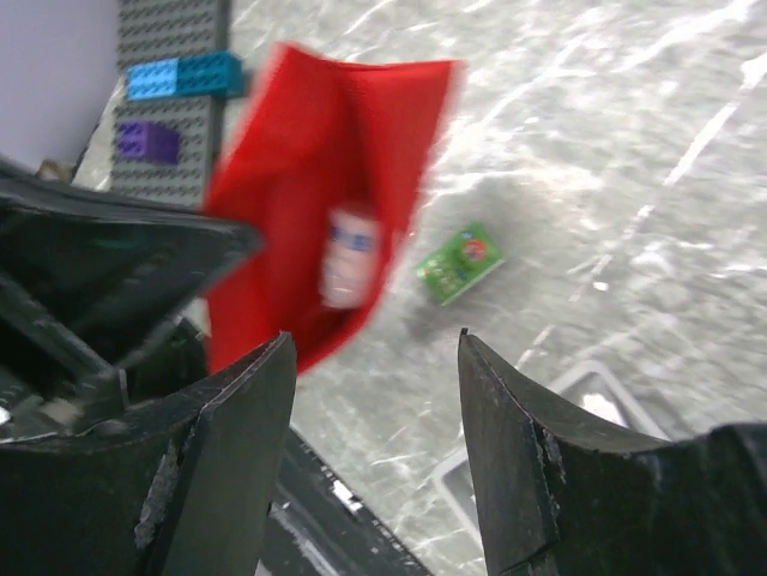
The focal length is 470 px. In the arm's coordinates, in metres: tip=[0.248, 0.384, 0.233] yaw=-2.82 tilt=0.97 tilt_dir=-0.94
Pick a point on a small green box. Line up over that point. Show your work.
Small green box: at (470, 255)
Going straight down, the gripper lands at: (508, 319)
Gap right in the picture ≈ -0.024 m
Gap up in the picture ≈ 0.046 m
Picture right, in the arm's axes = (cos(yaw), sin(yaw)) = (cos(-2.82), sin(-2.82)) = (-0.949, -0.316)
Picture up, in the arm's axes = (-sin(yaw), cos(yaw)) = (0.316, -0.949)
Move = gap right * picture right + gap up * picture up = -0.024 * (-0.949, -0.316) + 0.046 * (0.316, -0.949) = (0.037, -0.036) m
Target = tip + move = (0.248, 0.384) + (0.037, -0.036) = (0.285, 0.348) m
Distance to move = sqrt(0.037^2 + (-0.036)^2) = 0.052 m
Lined up before moving (within 0.02 m)? 0.052 >= 0.02, so no
